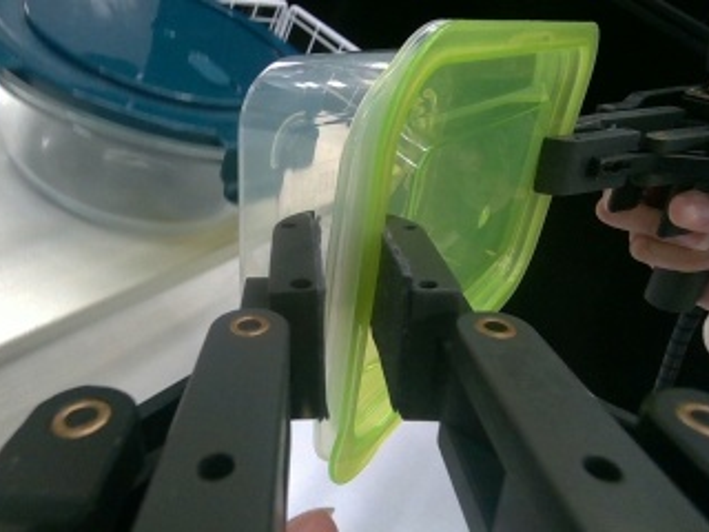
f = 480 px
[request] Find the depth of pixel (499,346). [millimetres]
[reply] 74 millimetres.
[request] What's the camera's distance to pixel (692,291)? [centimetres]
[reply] Roughly 26.6 centimetres from the viewpoint.
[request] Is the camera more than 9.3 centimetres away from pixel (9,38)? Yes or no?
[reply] yes
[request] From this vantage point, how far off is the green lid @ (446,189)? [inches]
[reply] Roughly 7.6 inches.
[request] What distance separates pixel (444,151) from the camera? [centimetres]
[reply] Looks like 18.0 centimetres.
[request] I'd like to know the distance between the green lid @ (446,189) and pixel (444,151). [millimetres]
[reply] They're about 18 millimetres apart.
